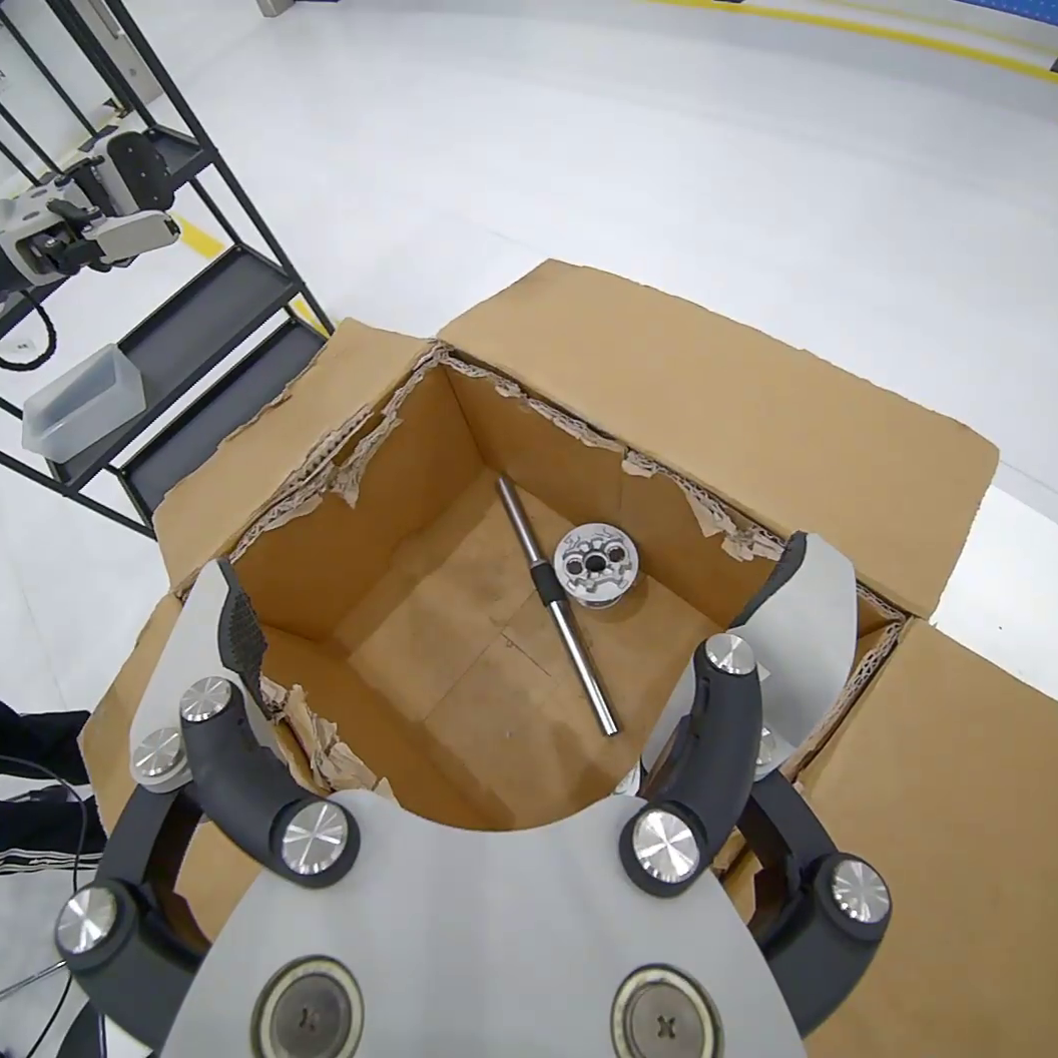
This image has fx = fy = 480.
- object length the translucent plastic bin: 0.296 m.
- the translucent plastic bin distance from lens: 1.113 m.
